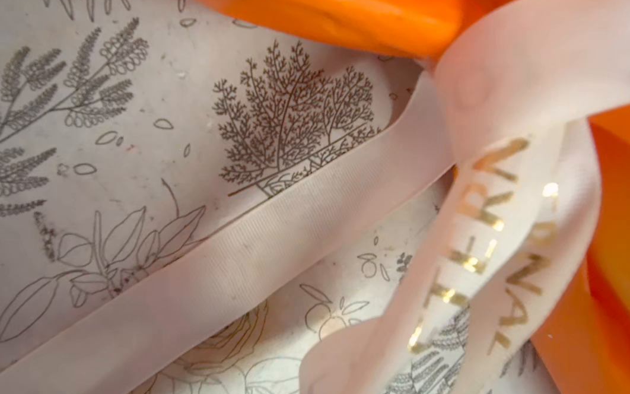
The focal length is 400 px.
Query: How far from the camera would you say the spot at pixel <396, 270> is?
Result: 5.8 inches.
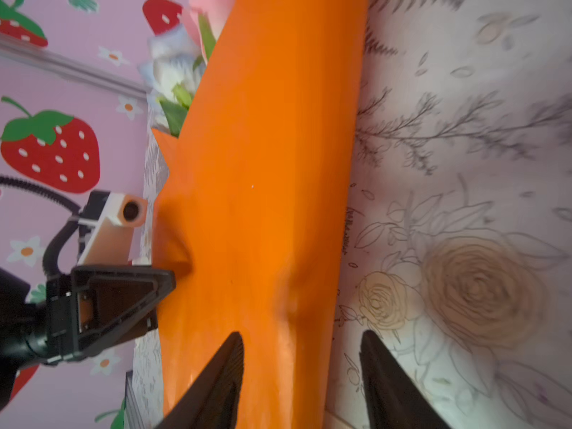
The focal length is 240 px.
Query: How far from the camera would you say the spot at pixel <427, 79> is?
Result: 4.1 inches.
